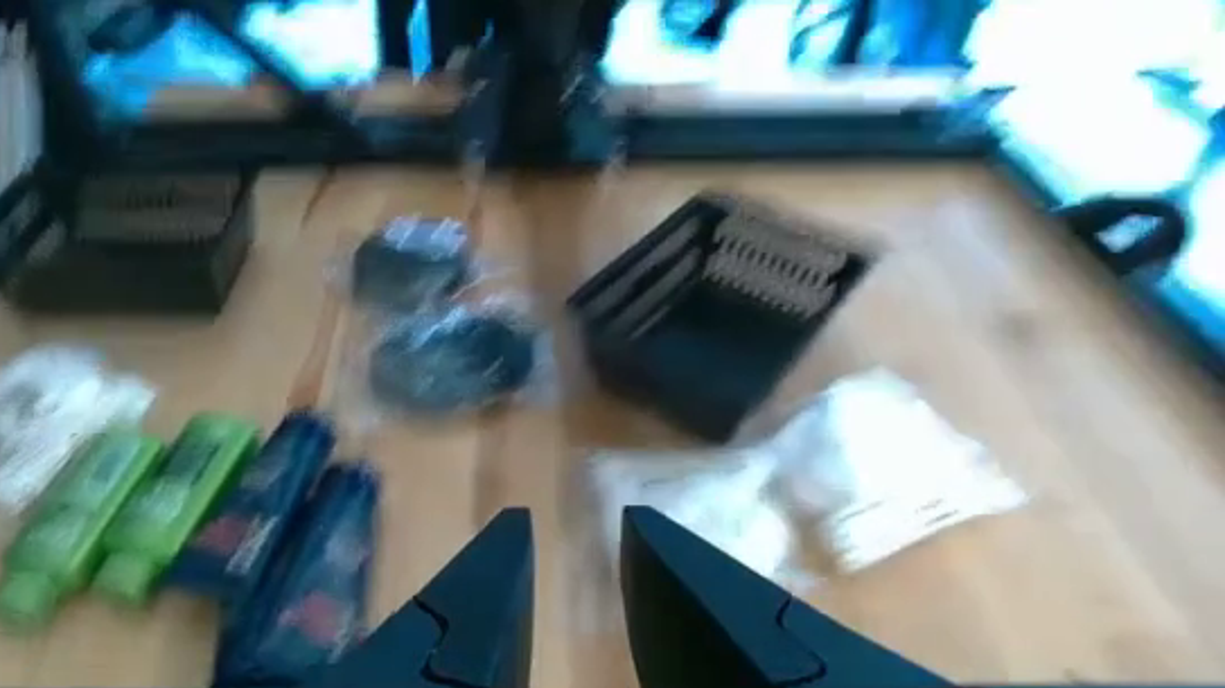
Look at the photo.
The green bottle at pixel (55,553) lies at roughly thirty centimetres from the camera.
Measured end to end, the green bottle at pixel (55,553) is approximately ten centimetres.
